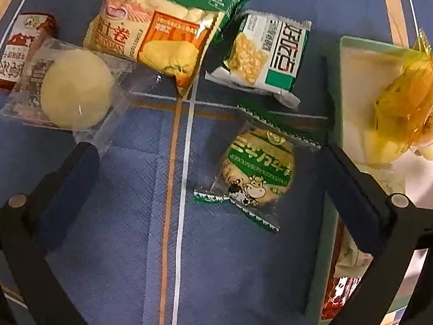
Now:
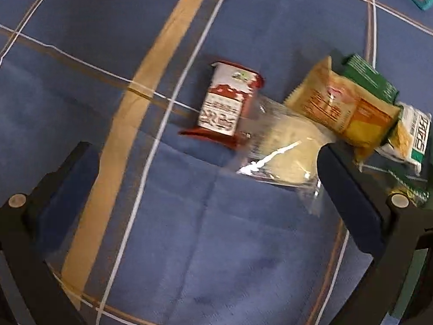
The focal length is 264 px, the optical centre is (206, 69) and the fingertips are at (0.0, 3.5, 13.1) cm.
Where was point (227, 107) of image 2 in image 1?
[18, 55]
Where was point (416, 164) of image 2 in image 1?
[281, 92]
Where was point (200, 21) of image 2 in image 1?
out of view
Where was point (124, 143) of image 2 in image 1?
out of view
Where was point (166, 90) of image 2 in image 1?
out of view
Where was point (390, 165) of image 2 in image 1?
[241, 99]
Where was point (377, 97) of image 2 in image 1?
[191, 7]
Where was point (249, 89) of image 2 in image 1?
[37, 32]
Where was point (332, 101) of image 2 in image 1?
[114, 23]
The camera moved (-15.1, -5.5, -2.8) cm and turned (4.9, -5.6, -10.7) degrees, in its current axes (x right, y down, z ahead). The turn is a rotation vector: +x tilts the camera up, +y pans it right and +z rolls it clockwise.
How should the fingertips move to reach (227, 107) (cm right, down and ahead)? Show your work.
Match in image 1: (18, 55)
Lens distortion: too large to triangulate
Estimated depth ≈ 21.9 cm
Right of the camera = (x − centre x) × depth / focal length = (227 − 206) × 21.9 / 264 = 1.7 cm
Down from the camera = (y − centre y) × depth / focal length = (107 − 69) × 21.9 / 264 = 3.2 cm
Offset = (right, down, depth) − fingertips = (1.7, 3.2, 21.9) − (0.0, 3.5, 13.1) = (1.7, -0.3, 8.8) cm
Would the fingertips close on that exact spot? no
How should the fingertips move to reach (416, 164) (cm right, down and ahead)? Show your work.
Match in image 1: (281, 92)
Lens distortion: too large to triangulate
Estimated depth ≈ 18.8 cm
Right of the camera ≈ 21.0 cm
Down from the camera ≈ 9.4 cm
Offset = (right, down, depth) − fingertips = (21.0, 9.4, 18.8) − (0.0, 3.5, 13.1) = (21.0, 5.9, 5.7) cm
Would the fingertips close on that exact spot? no
